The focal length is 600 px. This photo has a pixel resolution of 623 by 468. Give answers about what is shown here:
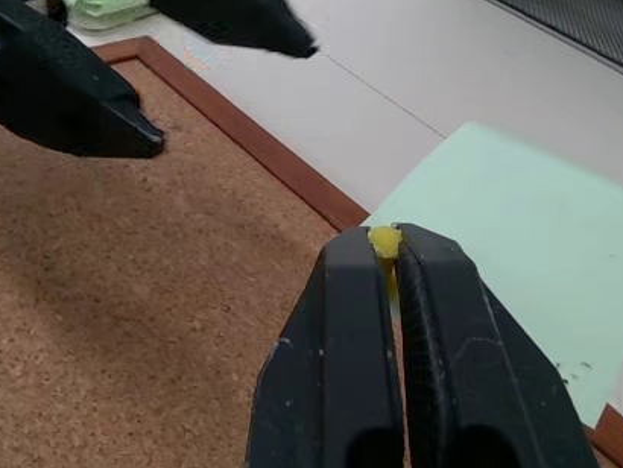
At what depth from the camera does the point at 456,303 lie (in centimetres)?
7.2

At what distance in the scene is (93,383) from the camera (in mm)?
184

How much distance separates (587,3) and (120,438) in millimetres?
557

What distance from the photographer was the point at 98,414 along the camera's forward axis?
0.583ft

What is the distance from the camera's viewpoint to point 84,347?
0.631 ft

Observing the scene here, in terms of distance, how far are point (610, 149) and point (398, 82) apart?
13.7 centimetres

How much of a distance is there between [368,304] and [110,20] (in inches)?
13.83

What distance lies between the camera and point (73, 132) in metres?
0.117

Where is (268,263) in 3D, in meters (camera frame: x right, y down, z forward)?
(-0.016, 0.011, 0.232)

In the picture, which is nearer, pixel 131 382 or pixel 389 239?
pixel 389 239

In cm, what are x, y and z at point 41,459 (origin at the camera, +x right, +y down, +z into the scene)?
(-7.2, 6.1, 16.6)

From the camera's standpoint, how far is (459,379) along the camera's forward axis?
0.063 meters

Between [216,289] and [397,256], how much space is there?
5.37 inches

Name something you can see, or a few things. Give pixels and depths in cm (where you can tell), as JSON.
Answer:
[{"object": "green note", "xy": [535, 245]}, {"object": "yellowish pushpin", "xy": [383, 239], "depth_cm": 9.3}]

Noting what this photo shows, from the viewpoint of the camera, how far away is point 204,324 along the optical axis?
206 mm

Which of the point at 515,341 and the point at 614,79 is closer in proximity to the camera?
the point at 515,341

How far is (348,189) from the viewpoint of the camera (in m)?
0.293

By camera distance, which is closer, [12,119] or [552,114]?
[12,119]
